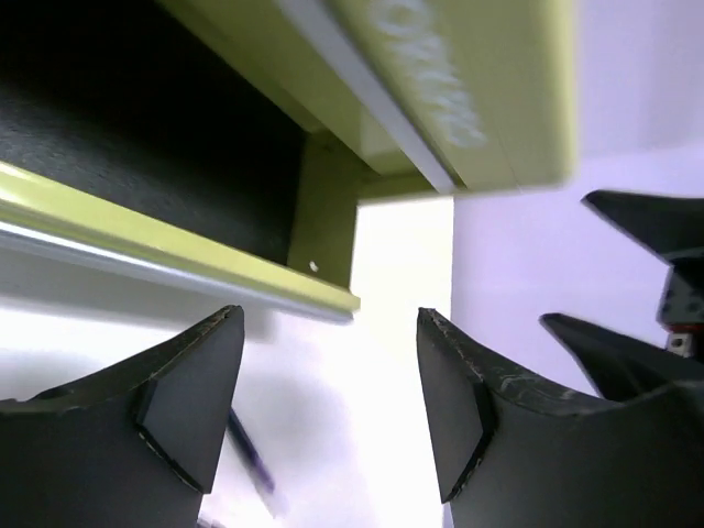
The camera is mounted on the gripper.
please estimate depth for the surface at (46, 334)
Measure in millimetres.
~188mm
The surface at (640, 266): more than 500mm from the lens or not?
Yes
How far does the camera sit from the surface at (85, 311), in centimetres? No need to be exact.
~20cm
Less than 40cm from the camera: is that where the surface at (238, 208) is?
Yes
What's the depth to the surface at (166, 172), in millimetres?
~229mm
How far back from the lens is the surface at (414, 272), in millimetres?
~612mm
